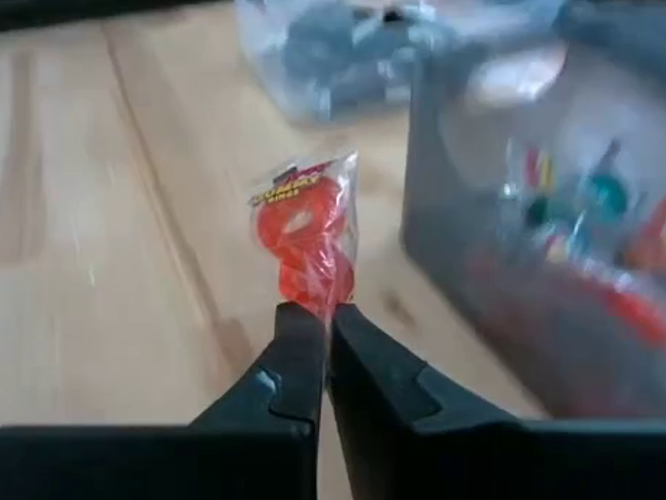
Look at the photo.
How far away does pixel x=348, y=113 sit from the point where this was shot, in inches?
Its depth is about 11.5 inches.
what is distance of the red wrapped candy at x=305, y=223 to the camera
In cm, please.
I'd say 10.9 centimetres.
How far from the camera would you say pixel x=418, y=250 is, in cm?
20.8 centimetres.
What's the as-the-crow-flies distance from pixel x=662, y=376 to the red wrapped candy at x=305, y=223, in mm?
They're about 96 millimetres apart.
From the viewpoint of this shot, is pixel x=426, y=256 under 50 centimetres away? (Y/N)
Y
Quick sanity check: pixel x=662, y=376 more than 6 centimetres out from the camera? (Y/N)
Y
